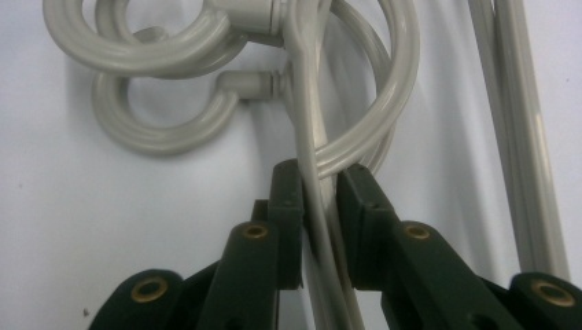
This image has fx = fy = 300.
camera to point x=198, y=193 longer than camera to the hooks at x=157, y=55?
Yes.
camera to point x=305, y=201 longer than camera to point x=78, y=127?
No.
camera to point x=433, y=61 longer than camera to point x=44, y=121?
Yes.
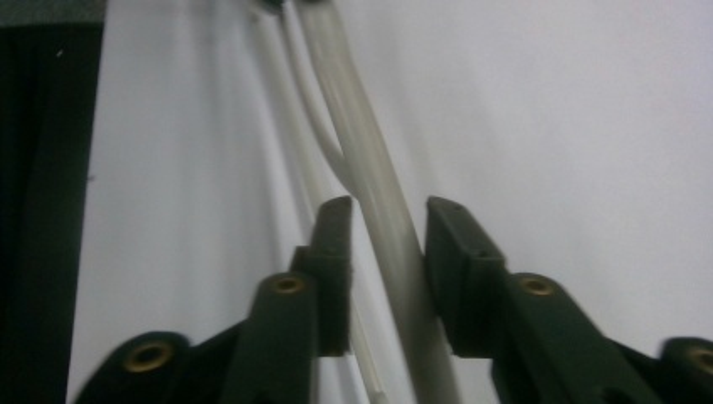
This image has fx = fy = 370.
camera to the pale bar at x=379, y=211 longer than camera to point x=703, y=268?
No.
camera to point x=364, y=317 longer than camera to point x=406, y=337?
Yes.
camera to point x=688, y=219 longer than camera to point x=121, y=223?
Yes.
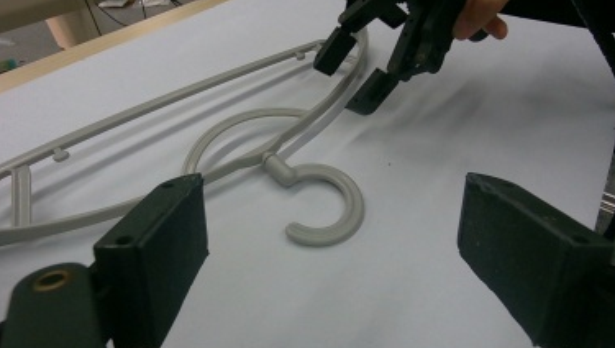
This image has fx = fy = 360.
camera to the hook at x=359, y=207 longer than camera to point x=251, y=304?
Yes.
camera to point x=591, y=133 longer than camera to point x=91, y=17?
No.
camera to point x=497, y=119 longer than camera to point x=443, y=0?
Yes.
